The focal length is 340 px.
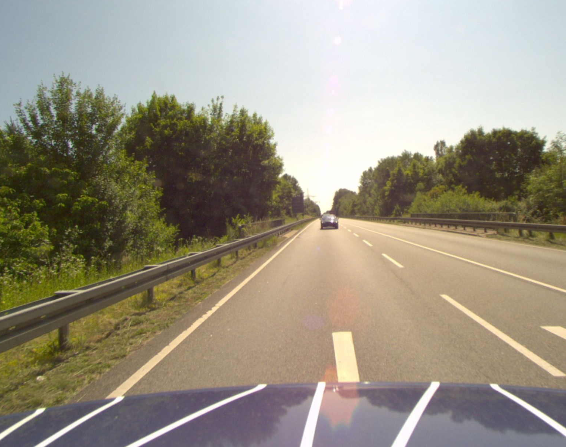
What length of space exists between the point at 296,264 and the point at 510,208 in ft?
94.6

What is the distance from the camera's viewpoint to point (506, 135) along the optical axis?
40901 millimetres

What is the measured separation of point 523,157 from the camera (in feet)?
130

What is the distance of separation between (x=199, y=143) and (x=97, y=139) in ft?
63.9

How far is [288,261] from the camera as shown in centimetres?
1172

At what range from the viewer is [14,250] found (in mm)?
8159

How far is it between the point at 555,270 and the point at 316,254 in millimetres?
7897

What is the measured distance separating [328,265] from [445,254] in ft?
14.3

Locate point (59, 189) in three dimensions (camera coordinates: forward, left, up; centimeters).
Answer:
(930, 558, 87)

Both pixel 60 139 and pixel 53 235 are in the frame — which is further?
pixel 60 139

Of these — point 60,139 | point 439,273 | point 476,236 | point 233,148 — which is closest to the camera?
point 439,273

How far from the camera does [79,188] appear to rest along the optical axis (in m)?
9.74

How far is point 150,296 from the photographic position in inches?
223

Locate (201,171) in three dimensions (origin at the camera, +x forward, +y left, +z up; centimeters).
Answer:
(2856, 651, 433)

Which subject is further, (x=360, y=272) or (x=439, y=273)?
(x=360, y=272)

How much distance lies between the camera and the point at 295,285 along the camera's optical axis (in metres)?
7.82

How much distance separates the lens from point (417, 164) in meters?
53.1

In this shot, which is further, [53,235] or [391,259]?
[391,259]

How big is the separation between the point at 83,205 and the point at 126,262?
1.86 metres

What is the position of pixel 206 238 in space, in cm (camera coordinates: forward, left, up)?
(3120, 659, -129)

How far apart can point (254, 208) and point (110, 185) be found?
23.5 m

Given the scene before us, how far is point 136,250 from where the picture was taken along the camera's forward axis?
11.5 m

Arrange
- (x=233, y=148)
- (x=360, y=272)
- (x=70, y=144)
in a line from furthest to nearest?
(x=233, y=148) > (x=70, y=144) > (x=360, y=272)
